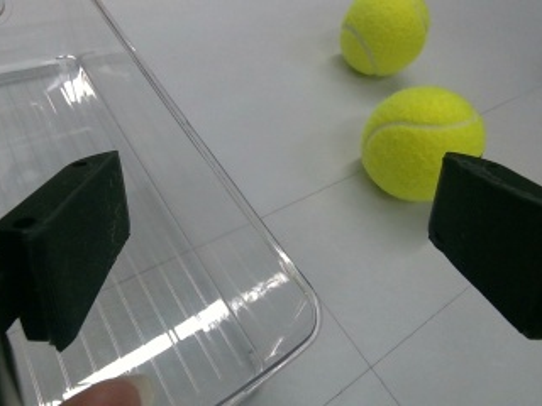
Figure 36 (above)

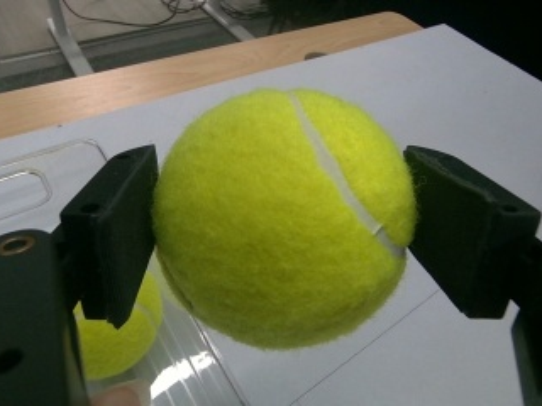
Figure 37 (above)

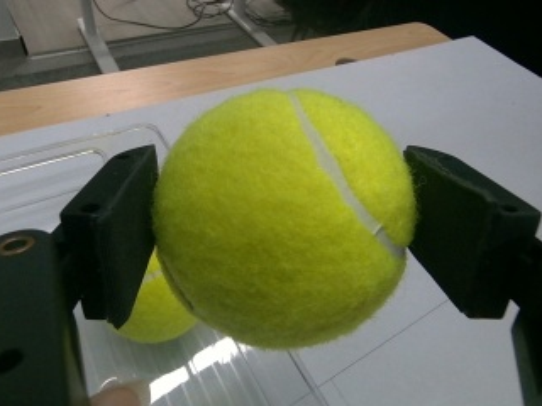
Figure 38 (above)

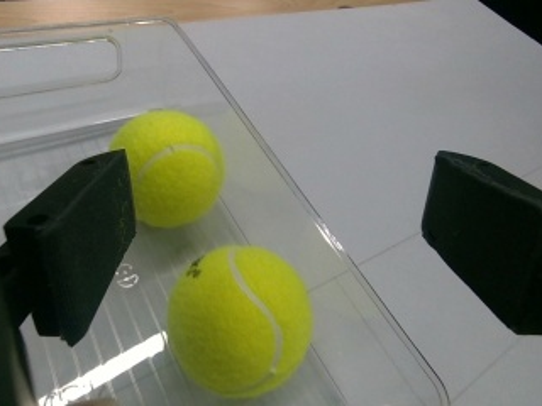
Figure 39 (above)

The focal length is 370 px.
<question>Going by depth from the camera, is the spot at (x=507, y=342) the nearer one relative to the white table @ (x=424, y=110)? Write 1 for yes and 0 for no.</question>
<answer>1</answer>
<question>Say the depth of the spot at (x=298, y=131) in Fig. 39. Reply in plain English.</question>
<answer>The spot at (x=298, y=131) in Fig. 39 has a depth from the camera of 31.4 centimeters.</answer>
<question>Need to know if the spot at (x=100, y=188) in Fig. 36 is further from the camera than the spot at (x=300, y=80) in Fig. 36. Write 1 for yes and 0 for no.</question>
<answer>0</answer>
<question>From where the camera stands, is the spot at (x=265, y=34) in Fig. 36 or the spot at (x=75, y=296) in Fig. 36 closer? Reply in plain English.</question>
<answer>Of the spot at (x=265, y=34) in Fig. 36 and the spot at (x=75, y=296) in Fig. 36, the shallower in depth is the spot at (x=75, y=296) in Fig. 36.</answer>
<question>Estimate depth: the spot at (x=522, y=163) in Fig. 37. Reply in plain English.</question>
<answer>Measured from the camera, the spot at (x=522, y=163) in Fig. 37 is 40.6 centimeters away.</answer>
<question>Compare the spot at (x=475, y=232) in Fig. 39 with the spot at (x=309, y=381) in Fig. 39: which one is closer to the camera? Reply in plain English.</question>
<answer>Of the spot at (x=475, y=232) in Fig. 39 and the spot at (x=309, y=381) in Fig. 39, the shallower in depth is the spot at (x=475, y=232) in Fig. 39.</answer>
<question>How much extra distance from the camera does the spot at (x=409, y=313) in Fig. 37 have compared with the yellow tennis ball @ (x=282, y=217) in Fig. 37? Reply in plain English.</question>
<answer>Relative to the camera, the spot at (x=409, y=313) in Fig. 37 is deeper than the yellow tennis ball @ (x=282, y=217) in Fig. 37 by 18.7 centimeters.</answer>
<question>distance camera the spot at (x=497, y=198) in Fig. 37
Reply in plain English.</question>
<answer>The estimated depth of the spot at (x=497, y=198) in Fig. 37 from the camera is 8.0 centimeters.</answer>
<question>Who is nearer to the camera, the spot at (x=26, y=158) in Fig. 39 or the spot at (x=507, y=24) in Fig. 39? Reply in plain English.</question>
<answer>Of the two, the spot at (x=26, y=158) in Fig. 39 and the spot at (x=507, y=24) in Fig. 39, the one nearest the camera is the spot at (x=26, y=158) in Fig. 39.</answer>
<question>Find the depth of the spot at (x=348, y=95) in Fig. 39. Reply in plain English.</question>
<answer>The camera depth at the spot at (x=348, y=95) in Fig. 39 is 36.4 centimeters.</answer>
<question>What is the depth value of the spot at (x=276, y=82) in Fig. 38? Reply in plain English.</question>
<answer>The spot at (x=276, y=82) in Fig. 38 has a depth from the camera of 43.7 centimeters.</answer>
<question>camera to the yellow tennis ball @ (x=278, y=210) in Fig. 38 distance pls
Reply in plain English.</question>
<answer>The yellow tennis ball @ (x=278, y=210) in Fig. 38 sits 7.8 centimeters from the camera.</answer>
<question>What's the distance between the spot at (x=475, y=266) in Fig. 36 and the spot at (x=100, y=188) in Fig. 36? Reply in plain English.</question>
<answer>The distance separating the spot at (x=475, y=266) in Fig. 36 and the spot at (x=100, y=188) in Fig. 36 is roughly 8.7 centimeters.</answer>
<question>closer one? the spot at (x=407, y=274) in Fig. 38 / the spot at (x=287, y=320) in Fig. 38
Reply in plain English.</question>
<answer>Out of the spot at (x=407, y=274) in Fig. 38 and the spot at (x=287, y=320) in Fig. 38, closest to the camera is the spot at (x=287, y=320) in Fig. 38.</answer>
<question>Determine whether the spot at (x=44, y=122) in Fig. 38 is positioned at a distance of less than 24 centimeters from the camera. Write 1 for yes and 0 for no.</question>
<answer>0</answer>
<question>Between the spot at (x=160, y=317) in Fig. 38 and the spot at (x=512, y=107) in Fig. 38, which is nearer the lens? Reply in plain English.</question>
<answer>Between the spot at (x=160, y=317) in Fig. 38 and the spot at (x=512, y=107) in Fig. 38, the nearer to the camera turns out to be the spot at (x=160, y=317) in Fig. 38.</answer>
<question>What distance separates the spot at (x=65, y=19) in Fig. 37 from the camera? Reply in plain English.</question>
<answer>The spot at (x=65, y=19) in Fig. 37 appears at a camera distance of 159.2 centimeters.</answer>
